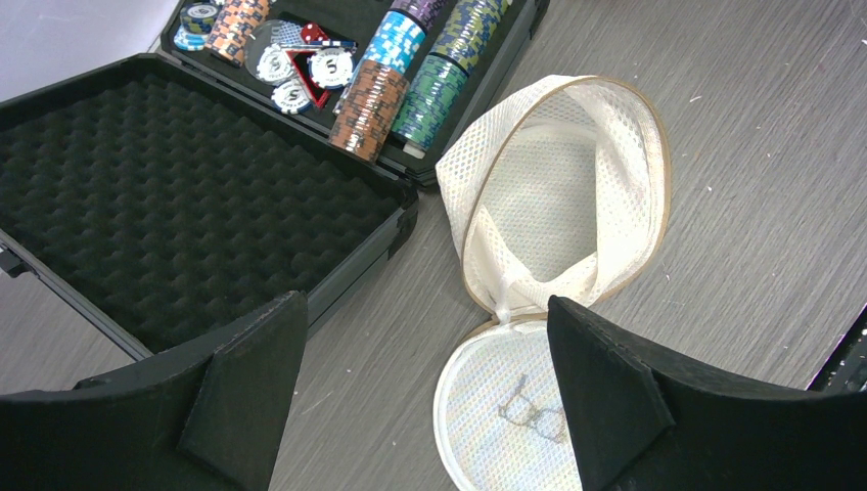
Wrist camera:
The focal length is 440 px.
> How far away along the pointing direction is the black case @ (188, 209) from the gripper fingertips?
15.7 cm.
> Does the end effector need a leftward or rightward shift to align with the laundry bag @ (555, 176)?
Right.
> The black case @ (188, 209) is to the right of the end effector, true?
No.
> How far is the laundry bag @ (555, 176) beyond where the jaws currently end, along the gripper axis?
20.6 cm.
